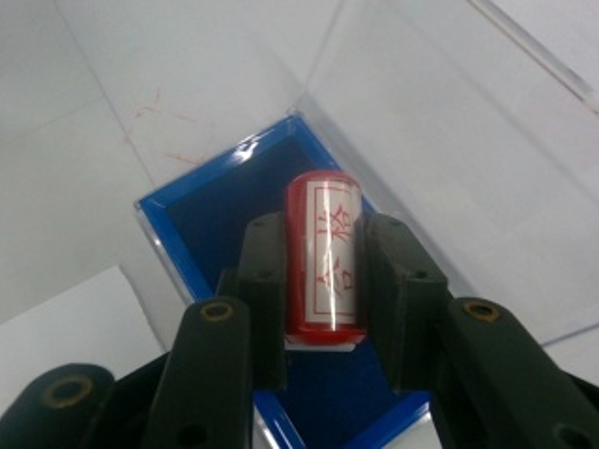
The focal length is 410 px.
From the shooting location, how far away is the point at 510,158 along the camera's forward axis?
0.659 feet

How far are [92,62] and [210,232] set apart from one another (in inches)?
5.09

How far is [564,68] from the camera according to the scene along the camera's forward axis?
0.730 ft

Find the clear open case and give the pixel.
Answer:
(493, 141)

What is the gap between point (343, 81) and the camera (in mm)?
216

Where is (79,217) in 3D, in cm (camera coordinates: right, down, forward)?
(-10.3, -0.3, 18.7)

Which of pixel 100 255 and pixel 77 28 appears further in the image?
pixel 77 28

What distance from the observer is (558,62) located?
0.734 ft

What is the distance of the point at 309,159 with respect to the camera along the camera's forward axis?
182 millimetres

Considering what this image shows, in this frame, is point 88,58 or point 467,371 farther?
point 88,58

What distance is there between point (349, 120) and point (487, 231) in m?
0.085

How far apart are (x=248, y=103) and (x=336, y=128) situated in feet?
0.156

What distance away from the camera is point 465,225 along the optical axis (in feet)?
0.618

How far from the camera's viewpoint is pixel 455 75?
0.218 meters

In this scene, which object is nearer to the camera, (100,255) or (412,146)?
(100,255)

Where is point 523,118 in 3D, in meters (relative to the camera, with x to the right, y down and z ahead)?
(0.114, -0.054, 0.209)

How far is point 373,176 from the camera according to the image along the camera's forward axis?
0.197 meters

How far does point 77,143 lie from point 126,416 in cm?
17.8
